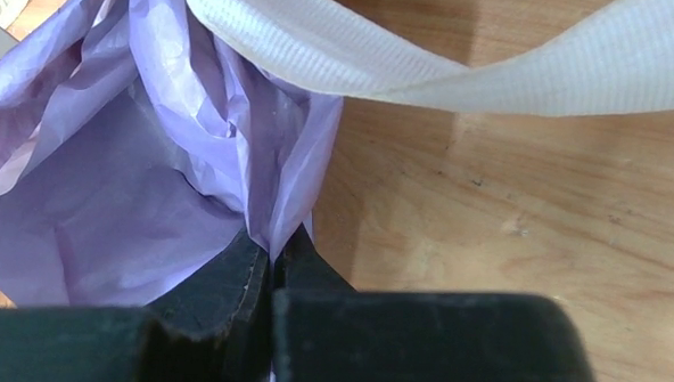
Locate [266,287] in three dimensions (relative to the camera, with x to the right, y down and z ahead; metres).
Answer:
(-0.013, 0.018, 0.092)

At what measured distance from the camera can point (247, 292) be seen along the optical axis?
8.4 centimetres

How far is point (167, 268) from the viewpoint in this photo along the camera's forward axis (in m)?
0.151

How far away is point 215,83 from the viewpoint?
4.31 inches

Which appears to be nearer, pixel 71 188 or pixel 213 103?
pixel 213 103

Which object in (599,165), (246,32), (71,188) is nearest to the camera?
(246,32)

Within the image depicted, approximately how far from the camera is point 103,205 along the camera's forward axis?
14.8cm

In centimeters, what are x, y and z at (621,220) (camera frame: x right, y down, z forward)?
(6.3, 0.6, 11.3)

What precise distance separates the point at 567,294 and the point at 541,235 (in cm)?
1.6

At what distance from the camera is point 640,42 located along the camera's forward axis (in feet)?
0.294

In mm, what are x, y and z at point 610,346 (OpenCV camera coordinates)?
(65, 37, 124)

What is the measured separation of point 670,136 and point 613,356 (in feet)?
0.180

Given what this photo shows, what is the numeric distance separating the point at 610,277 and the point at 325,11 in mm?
89

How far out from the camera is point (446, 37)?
119 mm

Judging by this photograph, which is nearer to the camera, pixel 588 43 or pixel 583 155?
pixel 588 43

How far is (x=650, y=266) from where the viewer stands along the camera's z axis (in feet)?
0.372

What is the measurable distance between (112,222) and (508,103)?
11.9 centimetres

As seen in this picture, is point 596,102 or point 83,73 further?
point 83,73

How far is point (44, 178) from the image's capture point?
13.7cm

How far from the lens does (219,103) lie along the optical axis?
0.109 meters

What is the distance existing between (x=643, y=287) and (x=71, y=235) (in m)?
0.153

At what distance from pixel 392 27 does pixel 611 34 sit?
2.03 inches

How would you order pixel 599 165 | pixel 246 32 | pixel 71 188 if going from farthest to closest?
1. pixel 71 188
2. pixel 599 165
3. pixel 246 32
